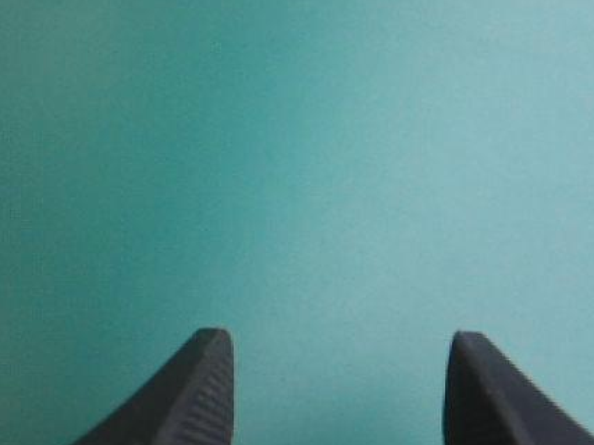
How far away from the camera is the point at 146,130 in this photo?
1.142 feet

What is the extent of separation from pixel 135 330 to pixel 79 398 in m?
0.04

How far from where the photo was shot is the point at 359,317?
0.31 metres

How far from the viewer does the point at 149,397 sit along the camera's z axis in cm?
9.5

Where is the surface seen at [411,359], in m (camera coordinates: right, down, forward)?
(0.050, 0.060, 0.302)

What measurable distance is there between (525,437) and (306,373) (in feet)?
0.74

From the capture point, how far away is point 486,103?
13.23 inches

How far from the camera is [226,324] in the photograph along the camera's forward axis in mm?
315

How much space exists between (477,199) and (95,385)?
19.3cm

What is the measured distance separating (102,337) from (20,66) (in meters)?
0.15

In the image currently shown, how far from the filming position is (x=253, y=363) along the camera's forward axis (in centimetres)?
30.9

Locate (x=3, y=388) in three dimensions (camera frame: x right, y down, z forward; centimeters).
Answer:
(-12.9, 7.3, 31.6)

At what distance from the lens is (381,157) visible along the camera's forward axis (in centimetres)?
33.2

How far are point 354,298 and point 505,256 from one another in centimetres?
7.2

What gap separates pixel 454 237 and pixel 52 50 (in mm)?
229

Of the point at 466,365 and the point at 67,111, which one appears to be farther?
the point at 67,111

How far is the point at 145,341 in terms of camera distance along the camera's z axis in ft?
1.04

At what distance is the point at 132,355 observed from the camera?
31.5 cm

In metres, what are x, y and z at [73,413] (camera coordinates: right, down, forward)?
(-0.097, 0.083, 0.310)

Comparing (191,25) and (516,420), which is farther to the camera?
(191,25)
